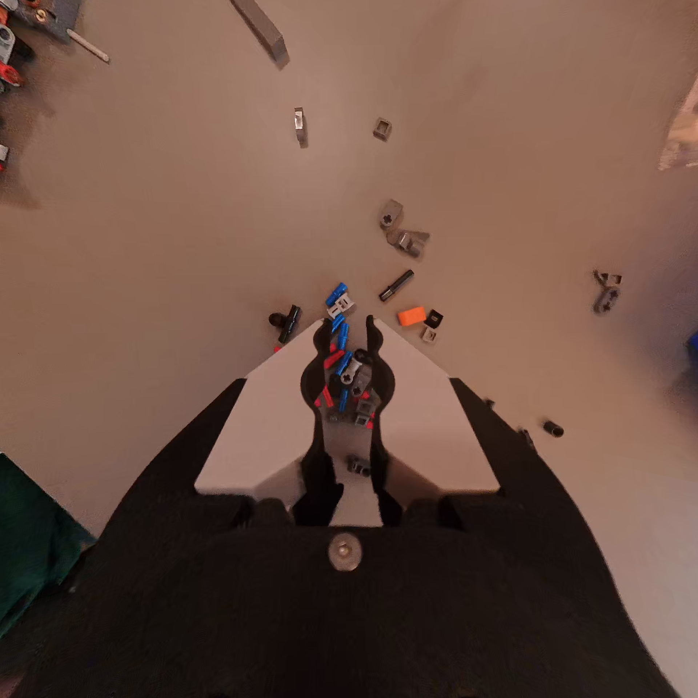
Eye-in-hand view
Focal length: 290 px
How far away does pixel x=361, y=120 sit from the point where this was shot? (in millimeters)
163
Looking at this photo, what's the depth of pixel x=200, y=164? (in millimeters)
171
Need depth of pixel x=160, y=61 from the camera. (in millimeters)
164
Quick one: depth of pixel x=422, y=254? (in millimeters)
172
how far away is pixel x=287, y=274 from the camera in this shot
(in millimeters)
178
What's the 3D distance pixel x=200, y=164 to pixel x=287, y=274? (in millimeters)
79
